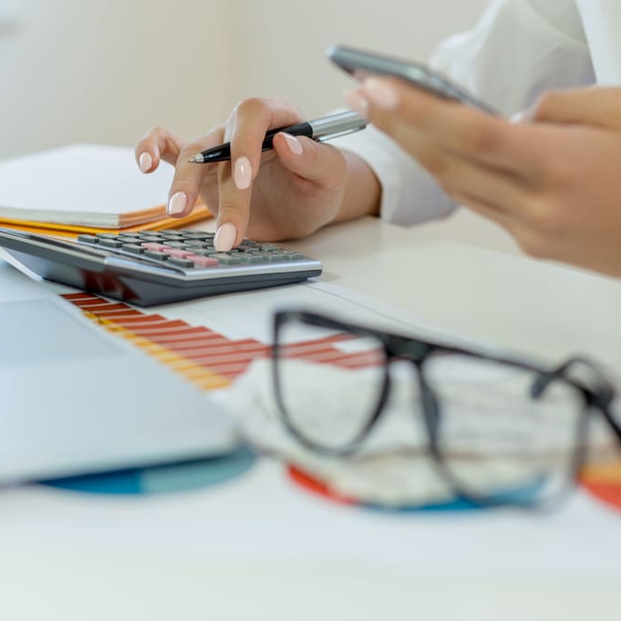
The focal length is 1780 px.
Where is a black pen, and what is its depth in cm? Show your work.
Location: (303, 130)
Opposite edges: (188, 160), (366, 118)
Apparent span = √((366 - 188)² + (160 - 118)²) = 183 px
Actual span ≈ 10.3 cm
Depth = focal length · actual span / apparent span = 1780 · 10.3 / 183 = 100.2 cm
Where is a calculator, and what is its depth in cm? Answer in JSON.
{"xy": [151, 264], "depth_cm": 85.8}
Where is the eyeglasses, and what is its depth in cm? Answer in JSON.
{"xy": [448, 401], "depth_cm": 66.9}
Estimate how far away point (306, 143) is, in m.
1.001
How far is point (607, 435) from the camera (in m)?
0.644
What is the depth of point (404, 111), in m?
0.695
